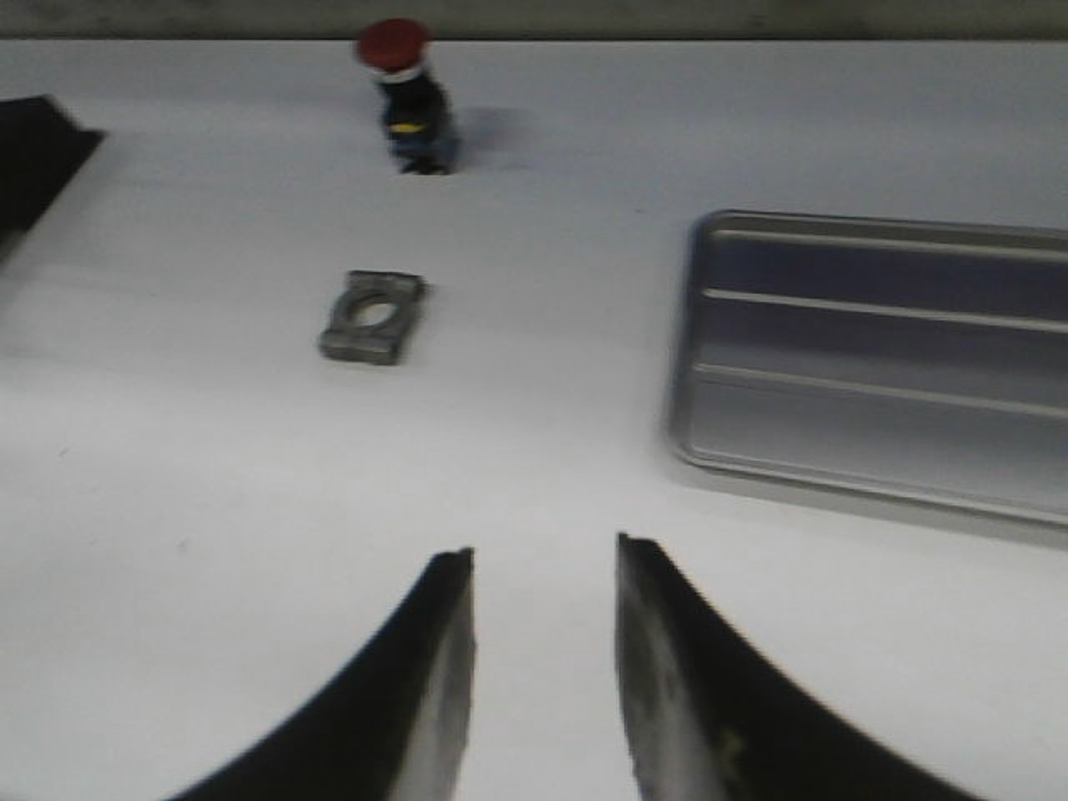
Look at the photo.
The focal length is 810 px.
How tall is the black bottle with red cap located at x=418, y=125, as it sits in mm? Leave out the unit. 73
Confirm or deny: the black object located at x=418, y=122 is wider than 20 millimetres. yes
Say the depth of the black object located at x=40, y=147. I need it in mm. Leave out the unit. 496
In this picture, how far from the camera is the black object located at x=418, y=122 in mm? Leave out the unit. 436
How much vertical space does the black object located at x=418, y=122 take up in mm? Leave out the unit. 49
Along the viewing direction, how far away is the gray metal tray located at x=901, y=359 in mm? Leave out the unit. 350
